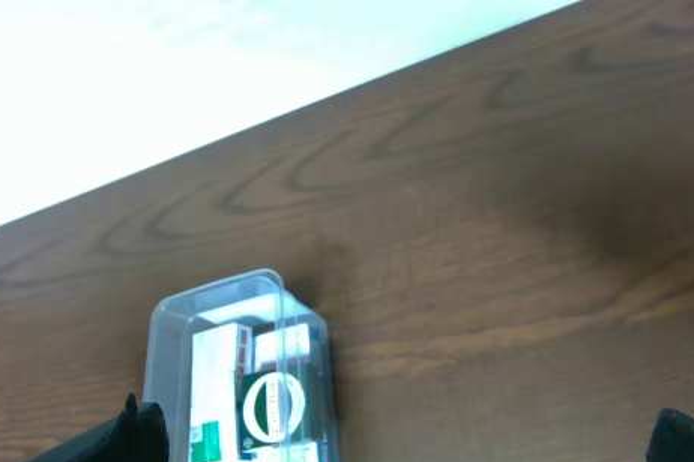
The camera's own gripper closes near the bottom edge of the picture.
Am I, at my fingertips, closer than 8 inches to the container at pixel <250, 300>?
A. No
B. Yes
A
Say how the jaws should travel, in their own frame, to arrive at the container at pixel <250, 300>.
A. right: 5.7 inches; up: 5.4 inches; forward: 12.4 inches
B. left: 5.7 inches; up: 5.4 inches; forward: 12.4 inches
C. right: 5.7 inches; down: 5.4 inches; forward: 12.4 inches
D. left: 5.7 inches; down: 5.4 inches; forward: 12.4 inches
D
